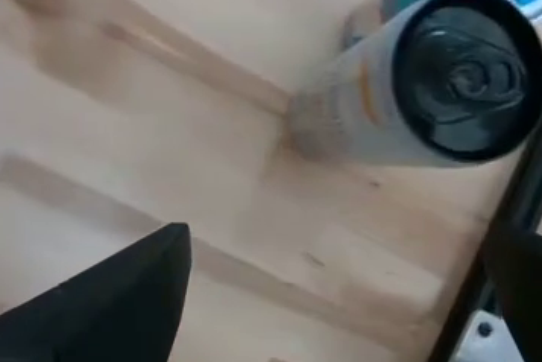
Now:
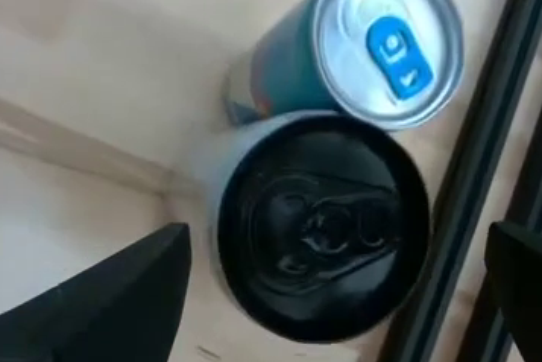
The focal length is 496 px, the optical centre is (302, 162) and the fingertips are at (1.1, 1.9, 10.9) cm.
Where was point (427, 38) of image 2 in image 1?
out of view
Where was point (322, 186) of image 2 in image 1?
[467, 42]
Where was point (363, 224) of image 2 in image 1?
[494, 78]
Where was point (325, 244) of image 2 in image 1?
[469, 87]
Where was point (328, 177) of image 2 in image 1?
[471, 36]
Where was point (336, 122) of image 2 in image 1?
out of view
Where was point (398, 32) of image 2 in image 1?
out of view
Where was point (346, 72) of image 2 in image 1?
out of view
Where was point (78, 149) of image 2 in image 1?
[223, 72]
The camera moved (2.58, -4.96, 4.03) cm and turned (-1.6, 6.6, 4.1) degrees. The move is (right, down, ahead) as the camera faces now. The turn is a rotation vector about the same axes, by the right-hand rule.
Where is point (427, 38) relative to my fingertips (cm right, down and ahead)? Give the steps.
Same point in image 1: out of view, so can't triangulate
Depth by eye: about 15.2 cm
Right of the camera = (x - centre x) * depth / focal length = (427 - 302) * 15.2 / 496 = 3.8 cm
Down from the camera = (y - centre y) * depth / focal length = (38 - 162) * 15.2 / 496 = -3.8 cm
Offset = (right, down, depth) - fingertips = (3.8, -3.8, 15.2) - (1.1, 1.9, 10.9) = (2.7, -5.7, 4.3) cm
Between the fingers? no
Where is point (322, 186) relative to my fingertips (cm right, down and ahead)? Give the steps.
Same point in image 1: (467, 42)
Lens distortion: small
Without the rotation = (467, 42) rotated by (1.6, -6.6, -4.1) degrees = (397, 22)
Shift in y = 22 - 186 = -164 px
Pixels from centre = 22 - 162 = -140 px
Depth = (focal length * move down - pixels from centre * move ahead) / shift = (496 * (-4.96) - (-140) * 4.03) / (-164) = (-2460.16 - (-564.2)) / (-164) = -1895.96 / (-164) = 11.6 cm
Right of the camera = (x - centre x) * depth / focal length = (322 - 302) * 11.6 / 496 = 0.5 cm
Down from the camera = (y - centre y) * depth / focal length = (186 - 162) * 11.6 / 496 = 0.6 cm
Offset = (right, down, depth) - fingertips = (0.5, 0.6, 11.6) - (1.1, 1.9, 10.9) = (-0.6, -1.3, 0.7) cm
Between the fingers? maybe
